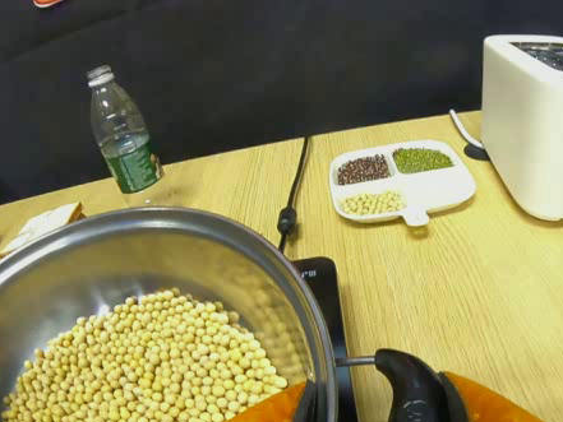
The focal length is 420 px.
please estimate depth for the point at [543, 148]
In meters, please.
Answer: 0.272 metres
How far apart are the point at [438, 216] and the point at [480, 348] in real space, point to point, in meters?
Answer: 0.169 metres
Tell me which of the point at [532, 259] and the point at [212, 297] is more distant from the lens.
Answer: the point at [532, 259]
Taking depth into account, what's the distance between the point at [525, 335] and the point at [501, 265], in meters?
Answer: 0.080 metres
Next: the point at [480, 348] or the point at [501, 265], which is closer to the camera?
Answer: the point at [480, 348]
How far does the point at [438, 216] lie from the point of view of this shot, in meters?
Answer: 0.371 metres
What's the range from the camera to the point at [525, 335], in meters?
Answer: 0.234 metres
